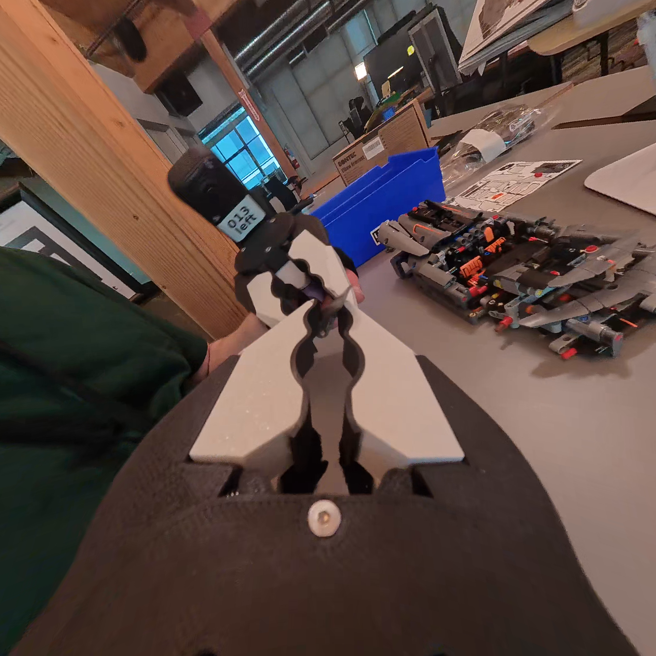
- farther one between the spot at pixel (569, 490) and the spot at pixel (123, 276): spot at pixel (123, 276)
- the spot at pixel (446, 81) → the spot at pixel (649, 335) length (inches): 69
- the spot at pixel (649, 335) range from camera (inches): 7
